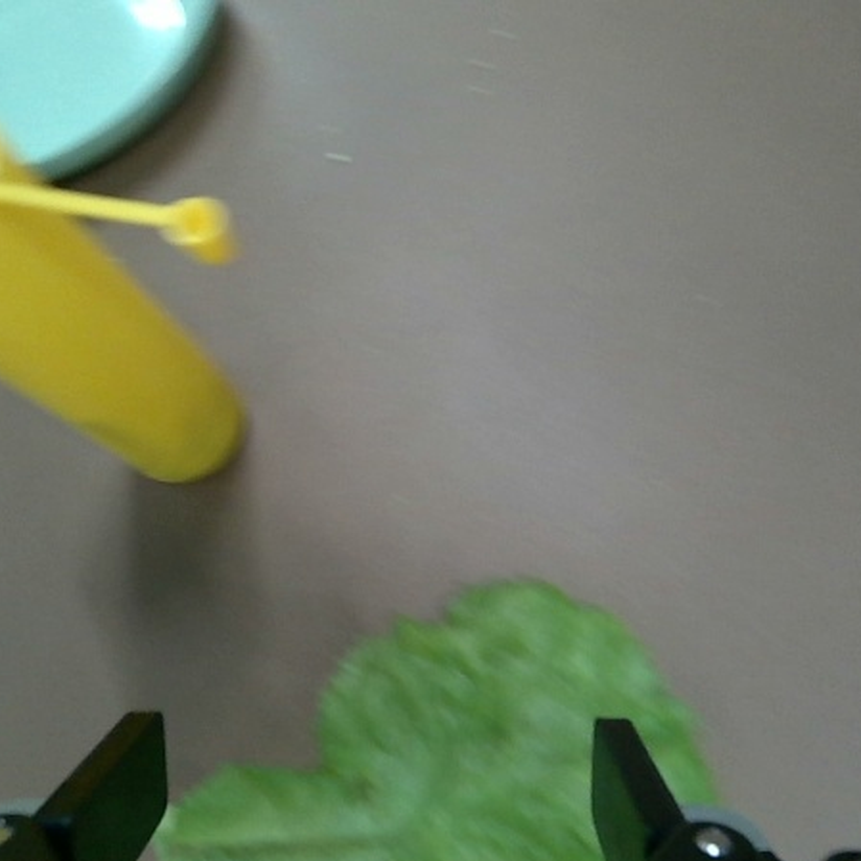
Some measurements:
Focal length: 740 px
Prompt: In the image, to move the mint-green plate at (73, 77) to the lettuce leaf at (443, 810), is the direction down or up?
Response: down

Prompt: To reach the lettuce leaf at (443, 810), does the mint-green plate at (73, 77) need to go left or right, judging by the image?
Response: right

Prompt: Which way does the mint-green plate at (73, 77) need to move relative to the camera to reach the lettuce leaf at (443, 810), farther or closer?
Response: closer

